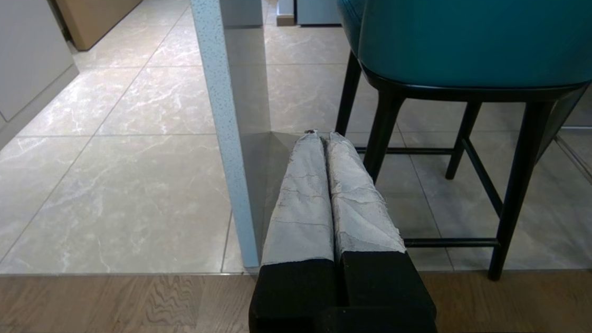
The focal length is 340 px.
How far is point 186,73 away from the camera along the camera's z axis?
1.816 m

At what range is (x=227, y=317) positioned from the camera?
85.2cm

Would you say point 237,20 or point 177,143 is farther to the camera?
point 177,143

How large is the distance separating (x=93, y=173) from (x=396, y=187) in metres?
1.083

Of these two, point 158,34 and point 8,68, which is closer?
point 8,68

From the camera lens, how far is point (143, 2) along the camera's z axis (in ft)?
8.878

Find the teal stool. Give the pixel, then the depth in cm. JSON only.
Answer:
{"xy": [481, 26], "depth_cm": 45.1}

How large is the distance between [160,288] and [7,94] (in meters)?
1.116

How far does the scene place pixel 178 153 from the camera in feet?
4.328

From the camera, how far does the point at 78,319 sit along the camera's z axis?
0.848m

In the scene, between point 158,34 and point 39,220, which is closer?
point 39,220

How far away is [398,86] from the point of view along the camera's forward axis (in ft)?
1.829

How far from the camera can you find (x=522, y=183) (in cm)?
73.3

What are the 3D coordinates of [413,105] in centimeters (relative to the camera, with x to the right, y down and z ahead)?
(53.6, -27.9, 156.7)

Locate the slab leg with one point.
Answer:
[218,115]

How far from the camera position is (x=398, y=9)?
462 millimetres

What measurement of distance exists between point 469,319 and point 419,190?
0.438 meters

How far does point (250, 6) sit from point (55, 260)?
0.885m

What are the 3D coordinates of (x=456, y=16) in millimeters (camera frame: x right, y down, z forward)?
(209, -197, 444)
